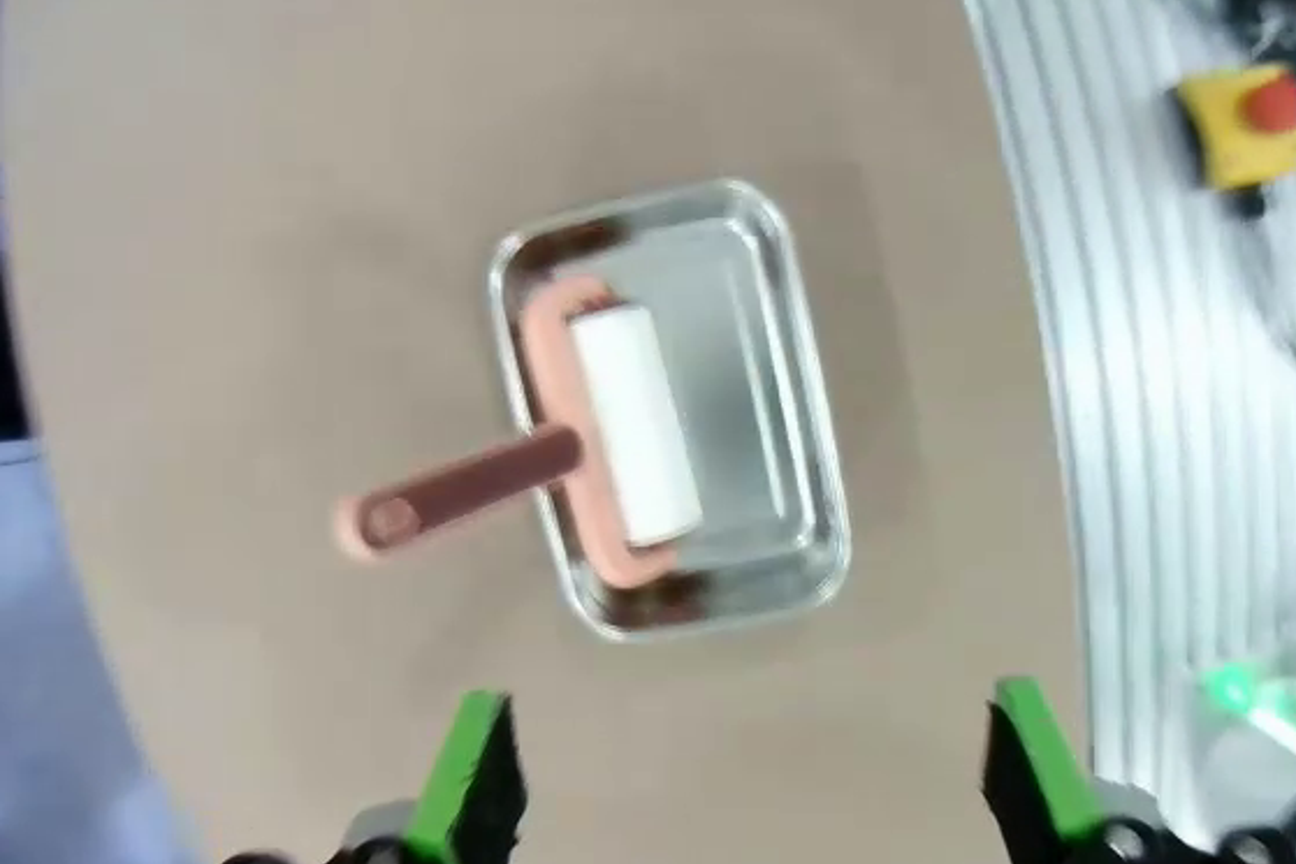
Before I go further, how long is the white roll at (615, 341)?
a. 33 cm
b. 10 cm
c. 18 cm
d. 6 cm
b
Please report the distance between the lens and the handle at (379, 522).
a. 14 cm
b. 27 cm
b
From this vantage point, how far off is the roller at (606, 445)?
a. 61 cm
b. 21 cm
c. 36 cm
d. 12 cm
c
